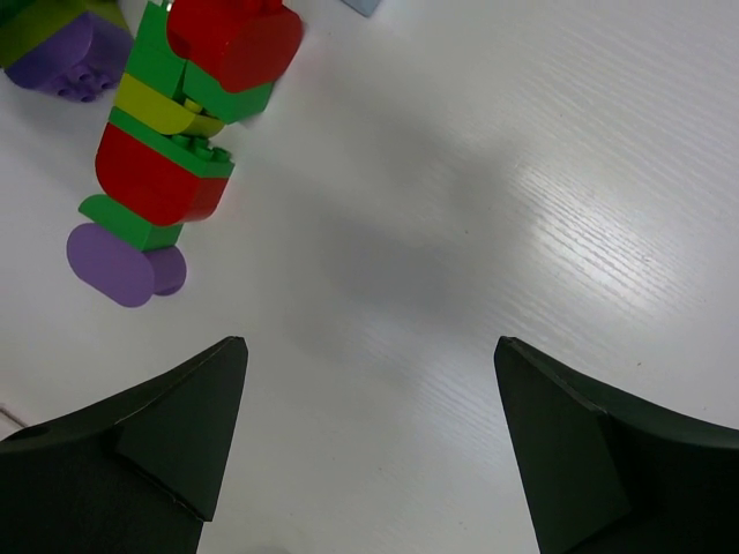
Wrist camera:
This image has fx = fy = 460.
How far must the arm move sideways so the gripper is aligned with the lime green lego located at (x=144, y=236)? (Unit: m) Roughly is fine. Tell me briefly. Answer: Estimate: 0.13 m to the left.
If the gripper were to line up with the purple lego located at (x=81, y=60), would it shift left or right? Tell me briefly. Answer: Left.
